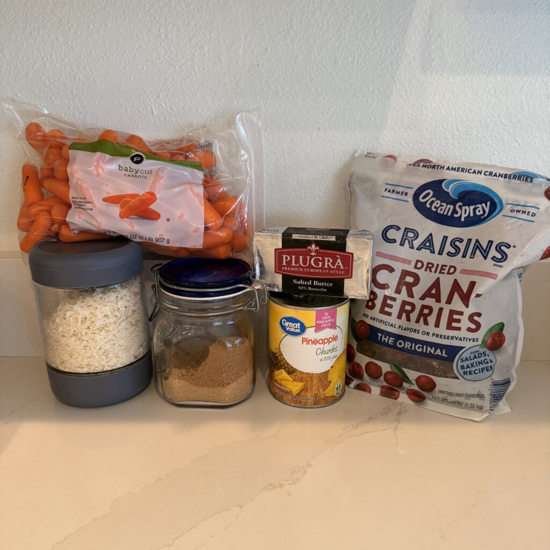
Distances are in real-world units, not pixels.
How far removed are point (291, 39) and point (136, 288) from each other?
17.4 inches

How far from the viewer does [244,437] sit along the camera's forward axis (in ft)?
2.32

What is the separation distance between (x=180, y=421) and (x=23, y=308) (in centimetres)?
36

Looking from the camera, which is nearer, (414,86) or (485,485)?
(485,485)

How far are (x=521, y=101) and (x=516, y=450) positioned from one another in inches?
20.6

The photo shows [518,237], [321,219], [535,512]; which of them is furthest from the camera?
[321,219]

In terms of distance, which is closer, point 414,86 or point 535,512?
point 535,512

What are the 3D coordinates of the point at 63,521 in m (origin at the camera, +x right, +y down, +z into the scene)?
(-0.24, 0.28, 0.57)

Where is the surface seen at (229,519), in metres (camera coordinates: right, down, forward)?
(-0.05, 0.28, 0.57)

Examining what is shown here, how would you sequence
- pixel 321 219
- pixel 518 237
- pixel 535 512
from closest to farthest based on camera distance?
pixel 535 512, pixel 518 237, pixel 321 219

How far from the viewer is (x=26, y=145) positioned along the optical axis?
2.52 feet

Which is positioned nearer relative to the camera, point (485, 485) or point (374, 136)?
point (485, 485)

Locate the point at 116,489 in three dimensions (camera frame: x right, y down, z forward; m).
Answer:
(-0.19, 0.26, 0.62)

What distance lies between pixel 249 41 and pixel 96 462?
64 cm

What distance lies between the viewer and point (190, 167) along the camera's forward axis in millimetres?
726

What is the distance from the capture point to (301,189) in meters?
0.84

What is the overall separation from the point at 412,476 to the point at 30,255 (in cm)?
60

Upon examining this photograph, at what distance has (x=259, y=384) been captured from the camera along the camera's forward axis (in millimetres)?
832

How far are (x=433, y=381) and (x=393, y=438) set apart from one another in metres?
0.11

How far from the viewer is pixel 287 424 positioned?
0.74 meters

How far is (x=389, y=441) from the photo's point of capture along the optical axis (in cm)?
70

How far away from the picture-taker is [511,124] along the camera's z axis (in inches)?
31.3

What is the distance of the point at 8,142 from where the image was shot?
31.4 inches
